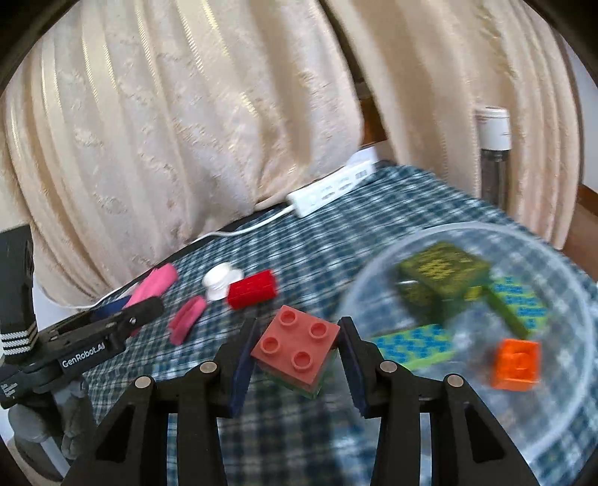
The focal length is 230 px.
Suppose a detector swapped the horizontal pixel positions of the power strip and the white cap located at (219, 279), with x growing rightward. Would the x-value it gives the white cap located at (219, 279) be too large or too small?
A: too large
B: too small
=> A
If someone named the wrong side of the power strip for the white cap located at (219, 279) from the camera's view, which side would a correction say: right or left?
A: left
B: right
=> A
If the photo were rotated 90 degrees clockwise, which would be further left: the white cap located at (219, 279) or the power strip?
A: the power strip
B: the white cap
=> B
